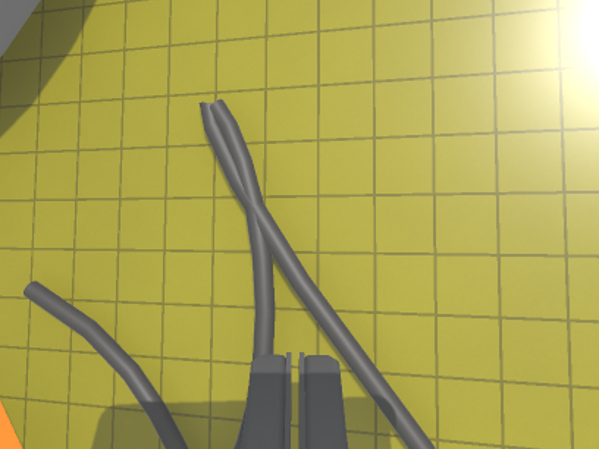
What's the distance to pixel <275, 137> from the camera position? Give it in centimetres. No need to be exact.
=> 14 cm.
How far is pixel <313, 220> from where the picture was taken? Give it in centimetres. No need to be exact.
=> 14 cm.
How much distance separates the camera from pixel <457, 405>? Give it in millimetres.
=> 129 mm.
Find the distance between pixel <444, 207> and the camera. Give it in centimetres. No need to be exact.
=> 13 cm.
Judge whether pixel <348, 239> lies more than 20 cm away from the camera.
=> Nope.
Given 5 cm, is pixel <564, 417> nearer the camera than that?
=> Nope.
